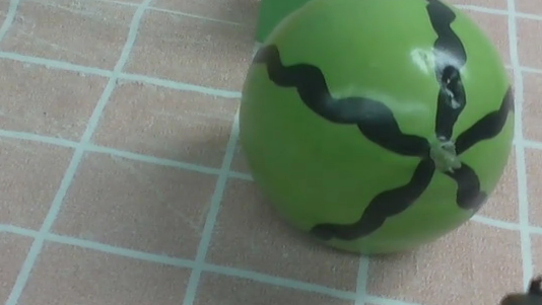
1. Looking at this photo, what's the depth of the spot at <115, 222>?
28.4 cm
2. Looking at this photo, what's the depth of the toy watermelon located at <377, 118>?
23.4 cm
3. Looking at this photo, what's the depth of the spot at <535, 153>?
32.2 cm
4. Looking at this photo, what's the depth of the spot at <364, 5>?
24.4 cm
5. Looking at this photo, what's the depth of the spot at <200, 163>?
30.6 cm
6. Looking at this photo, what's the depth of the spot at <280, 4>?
33.8 cm
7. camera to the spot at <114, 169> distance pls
30.0 cm
